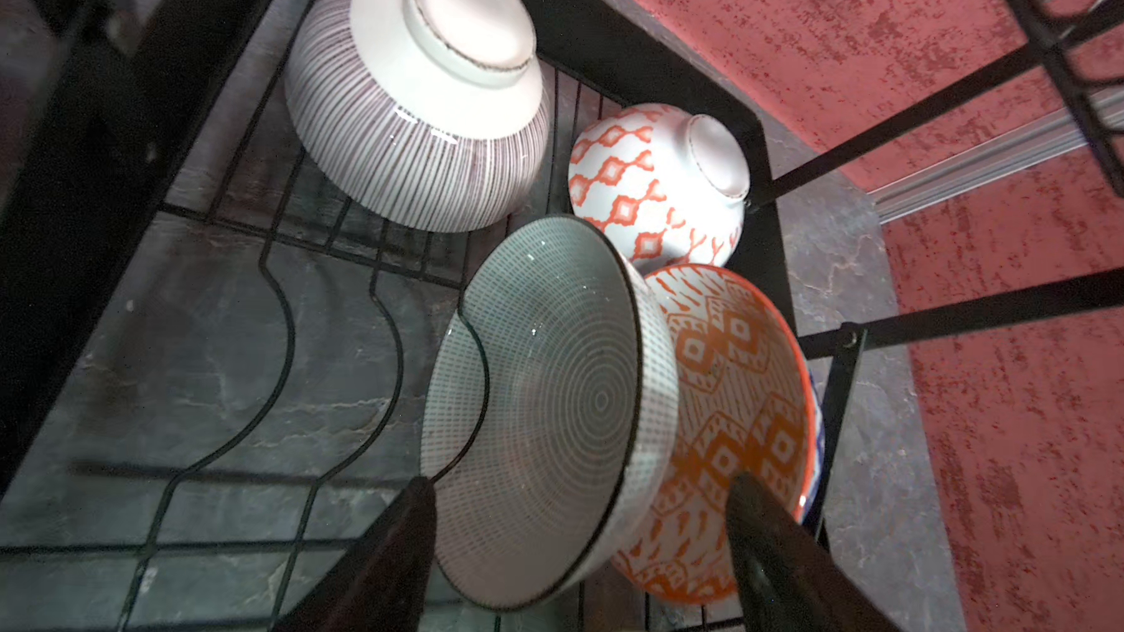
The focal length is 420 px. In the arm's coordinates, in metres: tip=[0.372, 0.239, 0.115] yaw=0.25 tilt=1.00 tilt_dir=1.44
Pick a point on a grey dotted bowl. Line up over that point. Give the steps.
Grey dotted bowl: pixel (544, 352)
Where the gripper would land: (471, 488)
Error right in the picture ≈ 0.021 m
Error up in the picture ≈ 0.046 m
Picture right, in the arm's axes = (cos(yaw), sin(yaw)) = (cos(0.25), sin(0.25)) = (0.969, 0.247)
Picture up, in the arm's axes = (-sin(yaw), cos(yaw)) = (-0.247, 0.969)
Move = error right × picture right + error up × picture up = 0.021 × (0.969, 0.247) + 0.046 × (-0.247, 0.969) = (0.009, 0.050) m
New position = tip + move = (0.372, 0.239) + (0.009, 0.050) = (0.381, 0.289) m
Distance to move = √(0.009² + 0.050²) = 0.051 m
Already lined up (within 0.02 m)? 0.051 ≥ 0.02, so no
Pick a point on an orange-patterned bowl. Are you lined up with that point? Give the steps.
Orange-patterned bowl: pixel (738, 402)
Where the gripper would land: (471, 488)
Error right in the picture ≈ 0.112 m
Error up in the picture ≈ 0.031 m
Picture right, in the arm's axes = (cos(yaw), sin(yaw)) = (cos(0.25), sin(0.25)) = (0.969, 0.247)
Picture up, in the arm's axes = (-sin(yaw), cos(yaw)) = (-0.247, 0.969)
Move = error right × picture right + error up × picture up = 0.112 × (0.969, 0.247) + 0.031 × (-0.247, 0.969) = (0.101, 0.058) m
New position = tip + move = (0.372, 0.239) + (0.101, 0.058) = (0.473, 0.297) m
Distance to move = √(0.101² + 0.058²) = 0.116 m
Lined up (within 0.02 m)? 0.116 ≥ 0.02, so no
